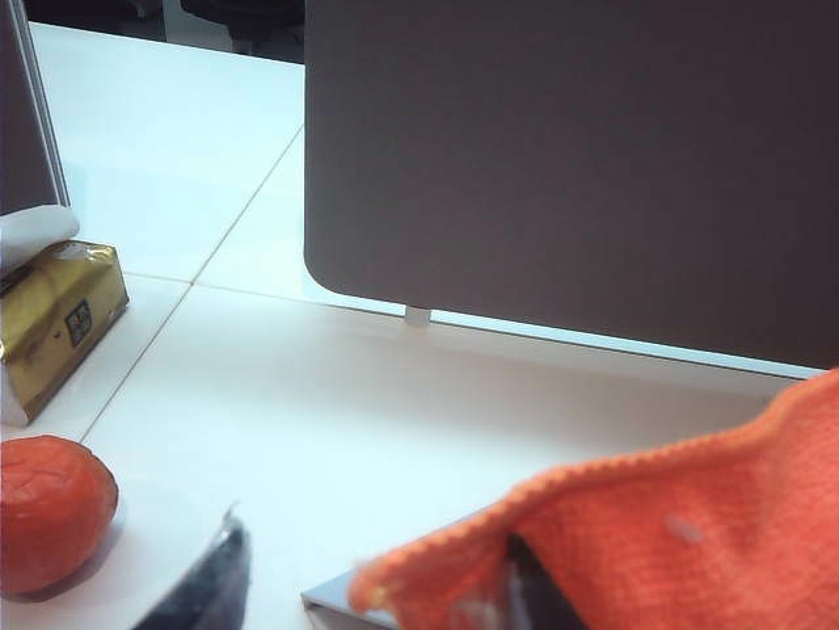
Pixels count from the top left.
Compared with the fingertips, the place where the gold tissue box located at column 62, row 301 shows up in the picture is higher.
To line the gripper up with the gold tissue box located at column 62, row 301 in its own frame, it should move 24.0 centimetres left and 10.6 centimetres down.
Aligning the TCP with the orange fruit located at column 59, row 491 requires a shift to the left.
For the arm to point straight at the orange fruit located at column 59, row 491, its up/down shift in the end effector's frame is 12.7 centimetres down.
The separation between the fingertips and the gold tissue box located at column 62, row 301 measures 39.0 centimetres.
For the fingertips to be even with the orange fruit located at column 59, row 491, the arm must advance 13.8 centimetres.
